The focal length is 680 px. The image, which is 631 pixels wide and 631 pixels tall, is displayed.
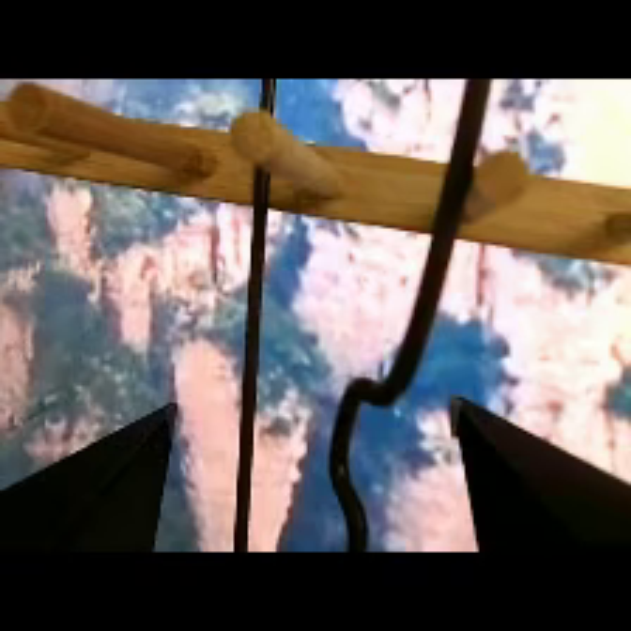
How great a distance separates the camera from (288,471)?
225 mm

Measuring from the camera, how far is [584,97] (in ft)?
0.645

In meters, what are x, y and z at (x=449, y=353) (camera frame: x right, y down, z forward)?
(0.048, 0.008, 0.211)

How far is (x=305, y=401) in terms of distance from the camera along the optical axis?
22.2cm

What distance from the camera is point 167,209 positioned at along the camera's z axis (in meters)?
0.225

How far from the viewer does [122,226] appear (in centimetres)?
22.9

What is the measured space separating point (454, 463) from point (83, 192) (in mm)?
152

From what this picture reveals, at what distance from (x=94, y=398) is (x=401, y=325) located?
0.110 m

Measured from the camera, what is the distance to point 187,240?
22.5cm

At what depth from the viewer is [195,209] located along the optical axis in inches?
8.77

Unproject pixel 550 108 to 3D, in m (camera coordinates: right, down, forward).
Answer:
(0.076, -0.064, 0.199)

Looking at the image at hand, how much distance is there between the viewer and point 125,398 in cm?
23.5

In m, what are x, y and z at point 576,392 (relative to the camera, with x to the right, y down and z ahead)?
(0.085, 0.020, 0.204)

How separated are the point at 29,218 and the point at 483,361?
0.161m

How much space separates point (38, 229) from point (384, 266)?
0.398 ft

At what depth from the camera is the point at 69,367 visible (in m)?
0.239

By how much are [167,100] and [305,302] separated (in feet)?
0.267

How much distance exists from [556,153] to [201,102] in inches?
4.41
